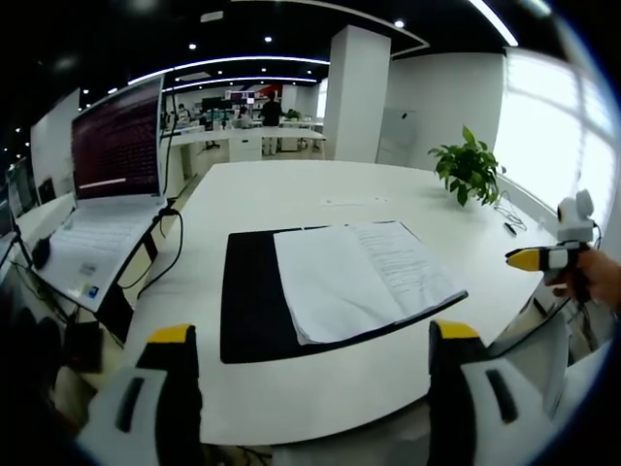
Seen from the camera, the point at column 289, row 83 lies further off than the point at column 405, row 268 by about 515.4 centimeters.
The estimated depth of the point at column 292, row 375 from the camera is 22.2 centimeters.
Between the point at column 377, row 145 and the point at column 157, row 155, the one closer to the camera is the point at column 157, row 155.
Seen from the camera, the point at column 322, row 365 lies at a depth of 23.7 centimeters.
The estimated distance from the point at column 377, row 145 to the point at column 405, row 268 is 304.1 centimeters.
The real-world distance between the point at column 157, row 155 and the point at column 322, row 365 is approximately 42.5 centimeters.
